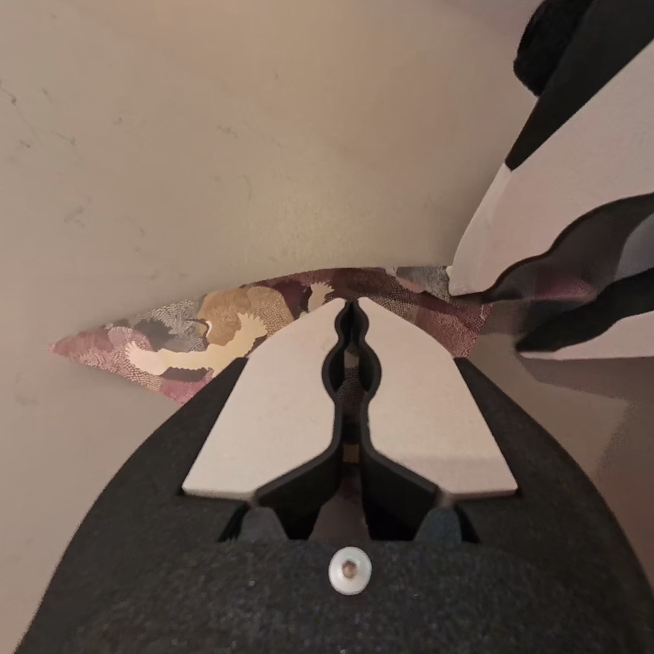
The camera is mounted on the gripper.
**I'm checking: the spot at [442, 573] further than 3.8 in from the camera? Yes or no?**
No.

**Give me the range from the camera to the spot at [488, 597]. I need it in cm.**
Estimated at 4.4 cm.

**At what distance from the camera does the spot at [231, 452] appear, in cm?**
Somewhere near 7.2 cm.

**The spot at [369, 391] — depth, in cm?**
It's 9.9 cm away.

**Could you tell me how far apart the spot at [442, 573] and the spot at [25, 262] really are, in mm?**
Best guess: 195 mm.

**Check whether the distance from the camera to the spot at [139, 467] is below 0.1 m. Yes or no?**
Yes.

